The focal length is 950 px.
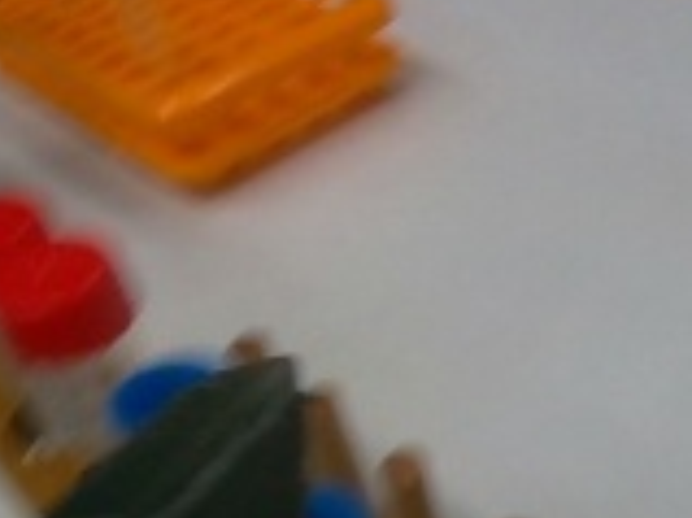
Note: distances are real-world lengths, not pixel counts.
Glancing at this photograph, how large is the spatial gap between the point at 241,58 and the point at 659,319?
0.212m

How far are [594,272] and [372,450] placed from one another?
0.103m

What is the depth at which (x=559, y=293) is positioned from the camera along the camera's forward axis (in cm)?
32.3

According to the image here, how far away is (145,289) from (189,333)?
3.8 cm

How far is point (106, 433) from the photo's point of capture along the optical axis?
165 mm

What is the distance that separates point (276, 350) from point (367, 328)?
0.107ft

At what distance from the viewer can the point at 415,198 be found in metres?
0.391

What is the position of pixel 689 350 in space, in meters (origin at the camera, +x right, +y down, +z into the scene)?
(0.108, 0.028, 0.285)

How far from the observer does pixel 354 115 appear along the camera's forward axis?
0.456 metres

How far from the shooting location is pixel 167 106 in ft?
1.311

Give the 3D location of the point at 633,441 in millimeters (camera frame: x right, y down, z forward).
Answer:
(83, 53, 262)

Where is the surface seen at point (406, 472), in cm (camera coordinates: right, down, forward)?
(1.2, 4.1, 18.0)

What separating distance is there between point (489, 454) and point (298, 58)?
208mm

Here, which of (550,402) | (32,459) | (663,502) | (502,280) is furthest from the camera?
(502,280)

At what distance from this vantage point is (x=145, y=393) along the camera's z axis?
0.136 m

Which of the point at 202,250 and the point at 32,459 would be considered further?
the point at 202,250

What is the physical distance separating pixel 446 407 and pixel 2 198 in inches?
6.11

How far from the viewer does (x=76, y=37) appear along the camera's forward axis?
47.8cm

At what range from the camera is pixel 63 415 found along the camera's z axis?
16.5 cm

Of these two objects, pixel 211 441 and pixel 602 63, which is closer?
pixel 211 441

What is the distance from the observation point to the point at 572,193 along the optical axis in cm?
36.7

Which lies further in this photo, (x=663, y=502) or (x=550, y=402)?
(x=550, y=402)

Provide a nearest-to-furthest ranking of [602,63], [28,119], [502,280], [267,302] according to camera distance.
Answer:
[502,280]
[267,302]
[602,63]
[28,119]
